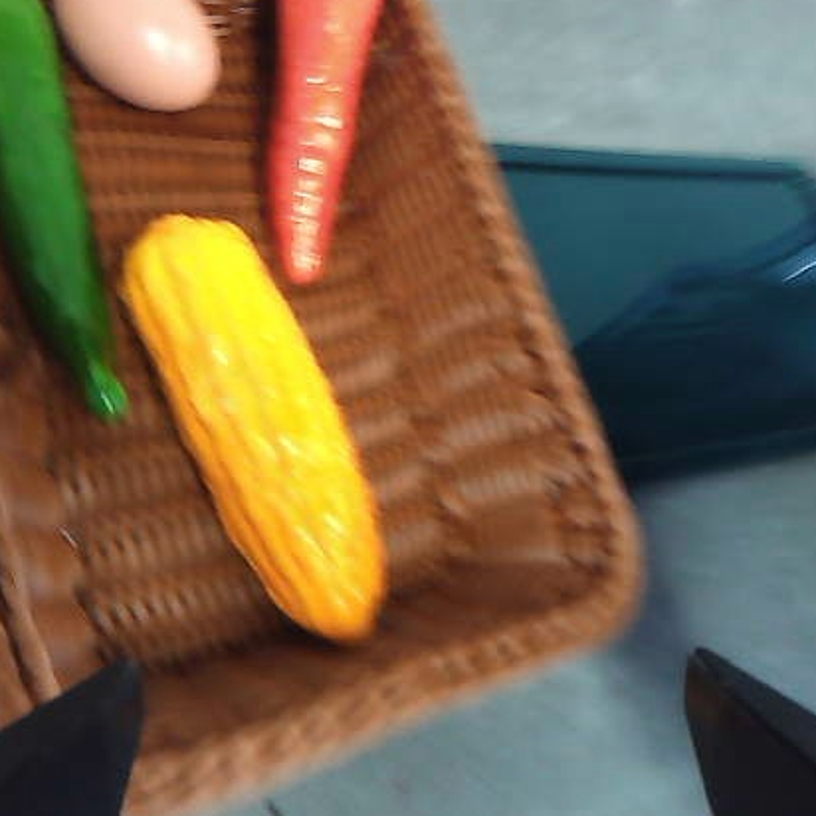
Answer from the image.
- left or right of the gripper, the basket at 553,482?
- Right
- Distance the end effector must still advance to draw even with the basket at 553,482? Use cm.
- Roughly 18 centimeters
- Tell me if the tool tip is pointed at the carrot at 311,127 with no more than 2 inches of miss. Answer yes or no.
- No
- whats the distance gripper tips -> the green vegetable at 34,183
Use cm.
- Roughly 23 centimeters
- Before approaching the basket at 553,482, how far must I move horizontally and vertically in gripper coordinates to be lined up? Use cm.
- 5 centimeters right, then 4 centimeters down
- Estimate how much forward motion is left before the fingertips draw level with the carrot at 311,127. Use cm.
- Roughly 24 centimeters
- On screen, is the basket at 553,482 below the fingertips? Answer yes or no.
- No
